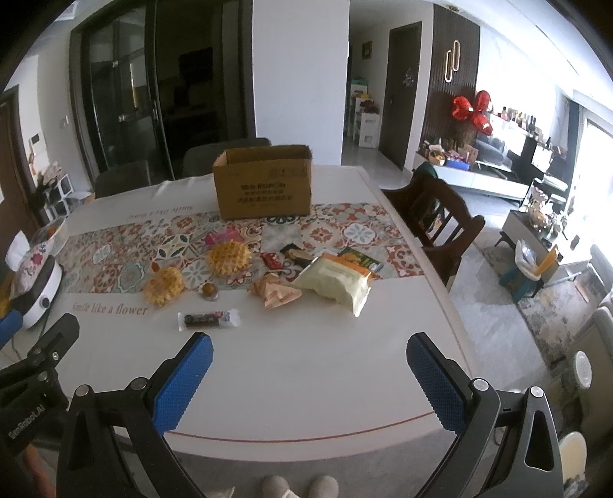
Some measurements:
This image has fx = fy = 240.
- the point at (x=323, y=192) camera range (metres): 0.694
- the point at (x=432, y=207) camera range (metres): 0.739
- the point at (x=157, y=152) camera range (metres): 1.407
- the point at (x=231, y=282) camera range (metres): 0.433
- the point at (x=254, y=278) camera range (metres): 0.441
